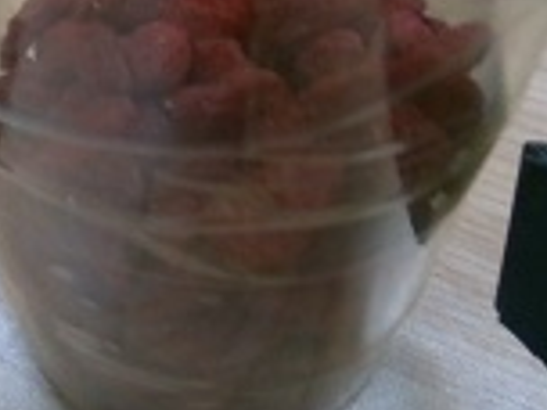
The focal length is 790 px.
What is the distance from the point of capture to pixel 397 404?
12.6cm

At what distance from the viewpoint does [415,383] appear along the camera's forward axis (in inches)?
5.05

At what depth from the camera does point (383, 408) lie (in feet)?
0.41

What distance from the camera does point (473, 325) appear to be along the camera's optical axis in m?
0.13

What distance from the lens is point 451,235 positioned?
0.14 metres

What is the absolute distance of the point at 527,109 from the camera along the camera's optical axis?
156 mm

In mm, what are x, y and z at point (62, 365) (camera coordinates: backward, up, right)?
(-105, -22, -29)

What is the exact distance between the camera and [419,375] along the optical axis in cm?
12.9

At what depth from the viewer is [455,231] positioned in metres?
0.14

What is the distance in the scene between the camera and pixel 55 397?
122mm

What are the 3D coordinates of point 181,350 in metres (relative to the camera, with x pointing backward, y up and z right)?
(-0.086, -0.016, -0.010)

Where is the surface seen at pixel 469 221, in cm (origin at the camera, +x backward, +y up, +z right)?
(-14.3, -0.2, 3.2)
